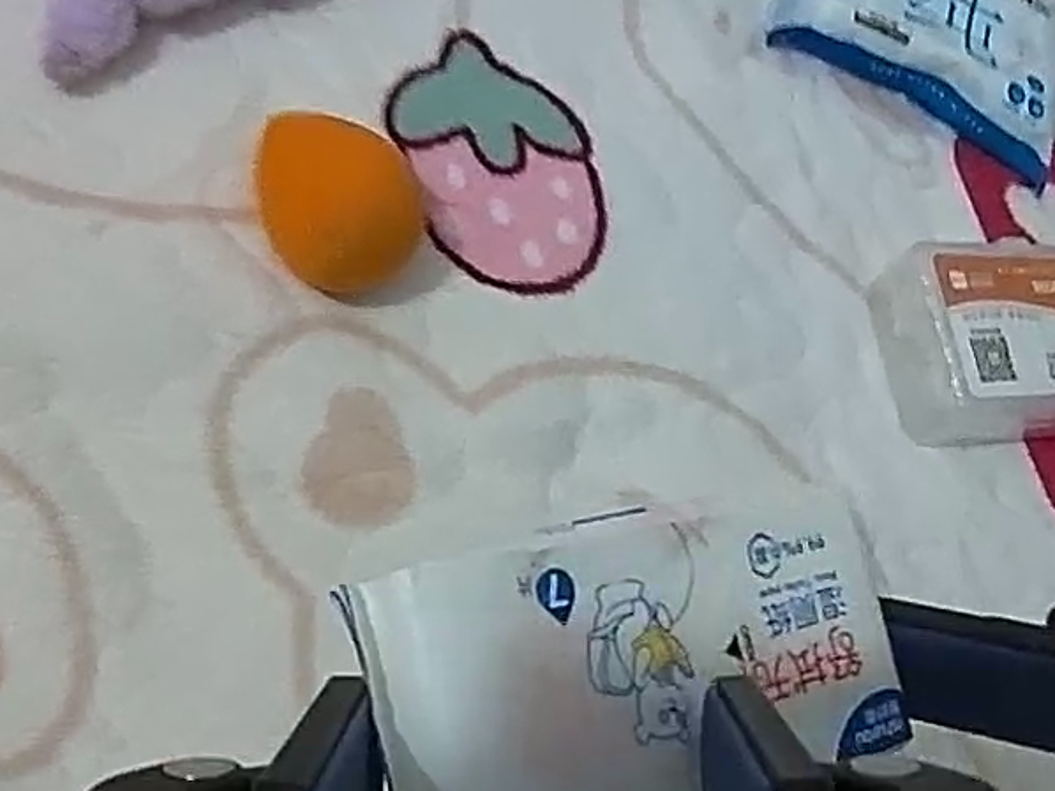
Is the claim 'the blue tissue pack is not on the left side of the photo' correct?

yes

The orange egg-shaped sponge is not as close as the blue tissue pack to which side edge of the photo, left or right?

right

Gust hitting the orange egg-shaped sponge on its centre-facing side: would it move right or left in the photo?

left

